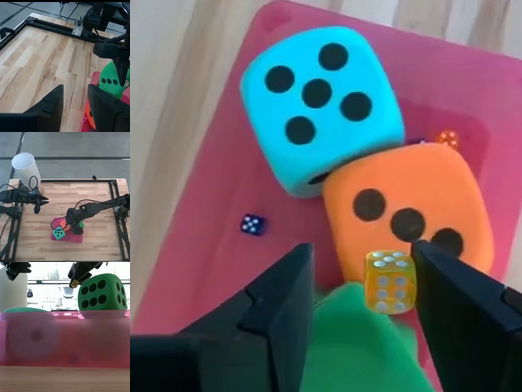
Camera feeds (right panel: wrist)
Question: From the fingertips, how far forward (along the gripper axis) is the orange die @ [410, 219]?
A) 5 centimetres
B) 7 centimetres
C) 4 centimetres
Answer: B

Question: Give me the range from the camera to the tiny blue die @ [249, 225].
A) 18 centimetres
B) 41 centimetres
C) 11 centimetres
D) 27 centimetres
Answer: D

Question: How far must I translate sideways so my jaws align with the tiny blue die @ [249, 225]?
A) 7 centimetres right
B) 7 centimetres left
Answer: B

